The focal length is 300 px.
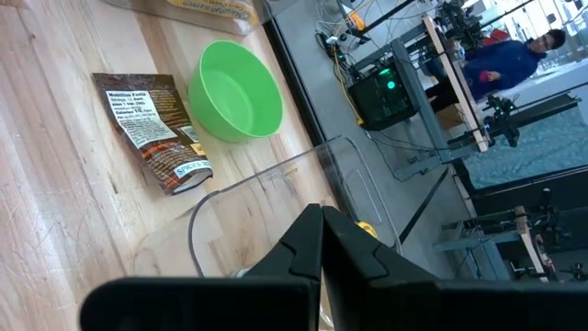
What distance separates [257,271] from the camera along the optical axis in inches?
2.38

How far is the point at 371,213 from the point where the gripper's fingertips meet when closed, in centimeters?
30.1

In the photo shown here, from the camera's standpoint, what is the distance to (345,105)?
284.7 cm

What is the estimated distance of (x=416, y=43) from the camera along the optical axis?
2.930 meters

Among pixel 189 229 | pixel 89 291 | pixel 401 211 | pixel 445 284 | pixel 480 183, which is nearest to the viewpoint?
pixel 445 284

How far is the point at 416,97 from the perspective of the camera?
2.714m

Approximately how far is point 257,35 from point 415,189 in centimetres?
343.3

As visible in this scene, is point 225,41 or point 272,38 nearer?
point 225,41

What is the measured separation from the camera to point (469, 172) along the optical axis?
501.0 centimetres

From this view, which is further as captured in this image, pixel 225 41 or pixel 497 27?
pixel 497 27

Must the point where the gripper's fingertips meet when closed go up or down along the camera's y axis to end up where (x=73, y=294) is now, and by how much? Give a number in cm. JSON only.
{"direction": "down", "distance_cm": 6.9}

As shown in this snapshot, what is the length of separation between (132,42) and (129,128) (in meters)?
0.100

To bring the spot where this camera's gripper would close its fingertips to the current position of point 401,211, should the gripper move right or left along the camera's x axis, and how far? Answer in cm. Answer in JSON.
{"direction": "right", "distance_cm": 106.4}

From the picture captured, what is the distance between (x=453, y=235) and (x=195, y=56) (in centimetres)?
385.9

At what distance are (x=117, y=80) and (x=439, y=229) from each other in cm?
403.5

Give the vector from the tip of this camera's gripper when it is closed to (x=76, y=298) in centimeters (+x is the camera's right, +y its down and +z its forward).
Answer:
(-16.0, 7.2, 9.3)

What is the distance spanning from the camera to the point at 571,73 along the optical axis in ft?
11.476

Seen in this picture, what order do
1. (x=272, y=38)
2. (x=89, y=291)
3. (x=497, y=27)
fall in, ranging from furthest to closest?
1. (x=497, y=27)
2. (x=272, y=38)
3. (x=89, y=291)

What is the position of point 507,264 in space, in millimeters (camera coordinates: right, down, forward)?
(2207, 1011, 3059)

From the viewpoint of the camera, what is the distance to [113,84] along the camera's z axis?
0.271 meters

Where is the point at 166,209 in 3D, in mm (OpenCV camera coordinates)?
(-116, 39, 271)

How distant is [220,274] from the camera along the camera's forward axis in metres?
0.290

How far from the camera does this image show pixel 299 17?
2.741 meters

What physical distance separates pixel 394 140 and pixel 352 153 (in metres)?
3.081

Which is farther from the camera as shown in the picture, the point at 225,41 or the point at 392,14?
the point at 392,14

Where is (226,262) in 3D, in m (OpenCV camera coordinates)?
(-0.068, 0.096, 0.299)

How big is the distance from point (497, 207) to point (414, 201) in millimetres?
2390
